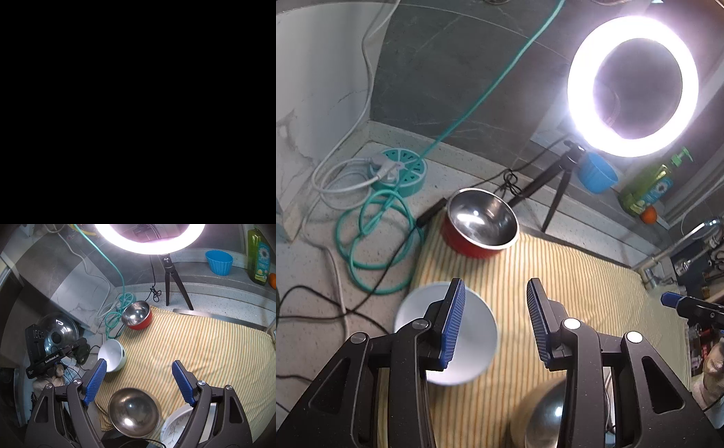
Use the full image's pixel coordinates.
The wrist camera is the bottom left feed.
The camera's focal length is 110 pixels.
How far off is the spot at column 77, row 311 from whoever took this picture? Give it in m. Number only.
0.466
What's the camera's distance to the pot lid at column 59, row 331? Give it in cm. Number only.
52.1
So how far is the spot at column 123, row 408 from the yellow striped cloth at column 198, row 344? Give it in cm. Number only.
27.1
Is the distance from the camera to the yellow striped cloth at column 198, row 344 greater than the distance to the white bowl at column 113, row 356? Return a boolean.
False
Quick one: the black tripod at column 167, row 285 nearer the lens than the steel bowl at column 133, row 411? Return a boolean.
False
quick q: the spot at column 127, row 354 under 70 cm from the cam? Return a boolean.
True
